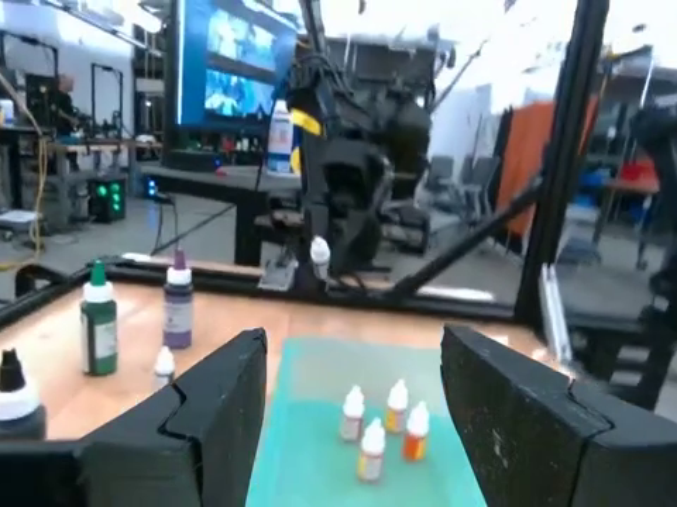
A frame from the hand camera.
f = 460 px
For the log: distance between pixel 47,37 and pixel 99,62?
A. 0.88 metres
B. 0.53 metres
B

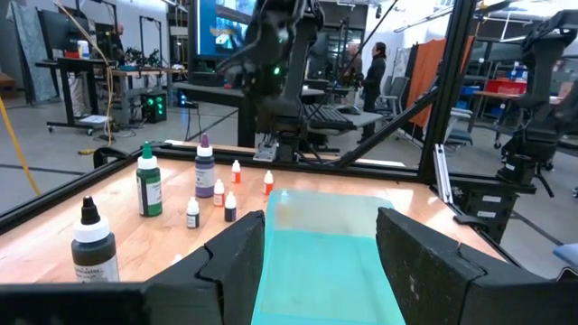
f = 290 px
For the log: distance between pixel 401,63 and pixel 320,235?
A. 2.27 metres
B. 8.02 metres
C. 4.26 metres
C

